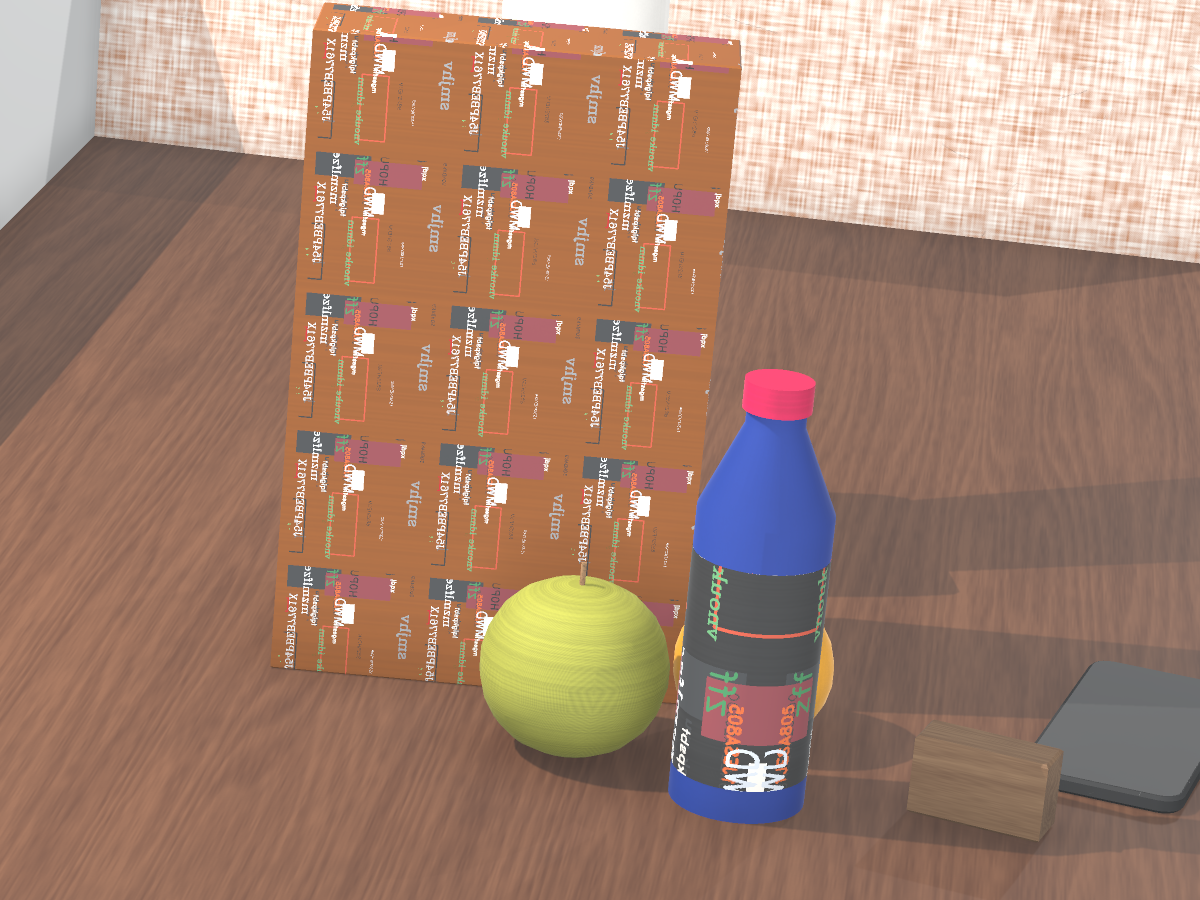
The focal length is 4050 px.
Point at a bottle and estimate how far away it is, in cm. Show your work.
Position in the image: (755, 615)
Opposite edges: (732, 822), (781, 370)
Apparent size = sqrt((781 - 732)^2 + (822 - 370)^2) = 455 px
Physical size ≈ 19.7 cm
Distance from the camera = focal length * physical size / apparent size = 4050 * 19.7 / 455 = 175.4 cm
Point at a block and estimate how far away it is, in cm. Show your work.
Position in the image: (985, 780)
Opposite edges: (912, 764), (1057, 797)
Apparent size = sqrt((1057 - 912)^2 + (797 - 764)^2) = 149 px
Physical size ≈ 6.4 cm
Distance from the camera = focal length * physical size / apparent size = 4050 * 6.4 / 149 = 174.0 cm
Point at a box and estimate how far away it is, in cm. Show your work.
Position in the image: (496, 328)
Opposite edges: (469, 684), (529, 21)
Apparent size = sqrt((529 - 469)^2 + (684 - 21)^2) = 666 px
Physical size ≈ 30.6 cm
Distance from the camera = focal length * physical size / apparent size = 4050 * 30.6 / 666 = 186.1 cm
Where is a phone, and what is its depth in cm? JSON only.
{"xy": [1129, 737], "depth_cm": 185.5}
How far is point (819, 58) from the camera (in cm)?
267.5
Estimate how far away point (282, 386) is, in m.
2.264
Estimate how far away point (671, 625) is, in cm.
185.4
